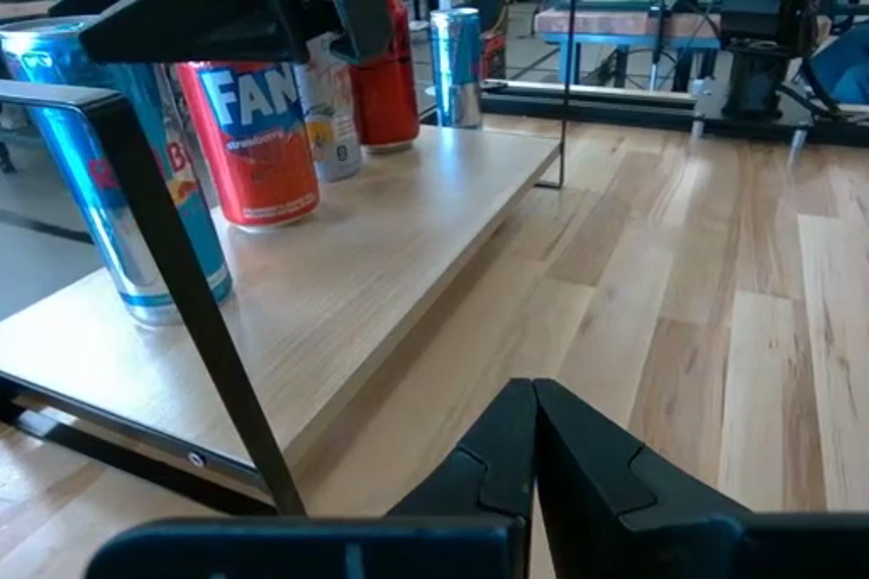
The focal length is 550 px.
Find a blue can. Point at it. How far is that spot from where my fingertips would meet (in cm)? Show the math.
Where the fingertips would meet: pixel (535, 406), depth ≈ 11.0 cm
Blue can: pixel (444, 36), depth ≈ 58.3 cm
Ahead = object depth − fingertip depth = 58.3 − 11.0 = 47.3 cm
Right of the fingertips ≈ -5.3 cm
Down from the fingertips ≈ -31.2 cm
Total distance = √(ahead² + right² + down²) = √(47.3² + (-5.3)² + (-31.2)²) = 56.9 cm
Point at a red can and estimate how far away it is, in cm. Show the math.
Location: (241, 93)
Edge pixels: (204, 150), (303, 127)
Size in the image = √((303 − 204)² + (150 − 127)²) = 102 px
Actual size ≈ 6.0 cm
Depth = focal length × actual size / size in the image = 550 × 6.0 / 102 = 32.4 cm
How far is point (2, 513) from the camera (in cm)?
24.0
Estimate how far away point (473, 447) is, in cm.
7.4
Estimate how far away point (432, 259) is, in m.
0.327
